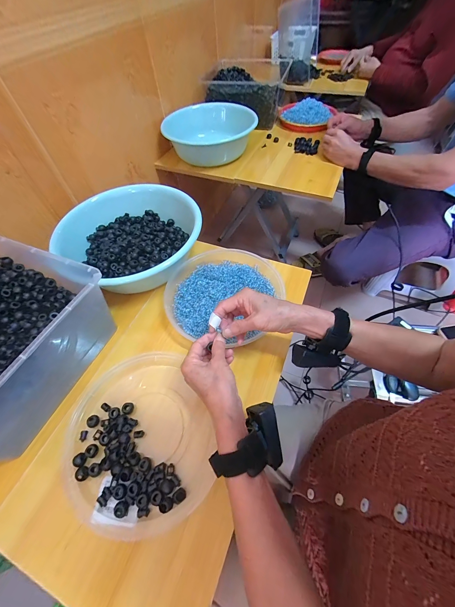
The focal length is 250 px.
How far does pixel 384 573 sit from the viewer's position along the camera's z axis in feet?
0.583

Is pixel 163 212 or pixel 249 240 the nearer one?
pixel 163 212

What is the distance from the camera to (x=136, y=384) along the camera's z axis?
0.410 metres

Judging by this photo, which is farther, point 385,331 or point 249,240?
point 249,240

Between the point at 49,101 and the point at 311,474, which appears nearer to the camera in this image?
the point at 311,474

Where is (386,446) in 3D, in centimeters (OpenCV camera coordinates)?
(14.8, 13.3, 22.8)

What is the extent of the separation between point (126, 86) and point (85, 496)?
0.889m

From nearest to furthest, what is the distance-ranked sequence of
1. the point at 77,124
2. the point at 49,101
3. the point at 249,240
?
1. the point at 49,101
2. the point at 77,124
3. the point at 249,240

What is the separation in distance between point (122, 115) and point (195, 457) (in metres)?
0.830

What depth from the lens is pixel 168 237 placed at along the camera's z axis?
0.561 metres

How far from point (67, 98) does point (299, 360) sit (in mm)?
705

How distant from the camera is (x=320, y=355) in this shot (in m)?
0.365

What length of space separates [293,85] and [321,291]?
3.062 feet

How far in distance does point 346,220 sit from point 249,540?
118.8 centimetres

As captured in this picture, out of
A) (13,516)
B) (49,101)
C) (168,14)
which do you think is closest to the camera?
(13,516)

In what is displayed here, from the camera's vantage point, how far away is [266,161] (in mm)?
952

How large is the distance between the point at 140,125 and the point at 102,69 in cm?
15.6

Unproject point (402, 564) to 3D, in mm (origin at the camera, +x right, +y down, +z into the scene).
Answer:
(120, 178, 168)

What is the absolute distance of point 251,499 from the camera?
0.237 m

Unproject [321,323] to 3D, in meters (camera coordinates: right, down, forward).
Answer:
(0.130, 0.028, 0.339)

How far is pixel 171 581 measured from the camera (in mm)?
296

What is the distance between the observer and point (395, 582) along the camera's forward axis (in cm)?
16.7

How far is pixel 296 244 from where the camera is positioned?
1228 millimetres
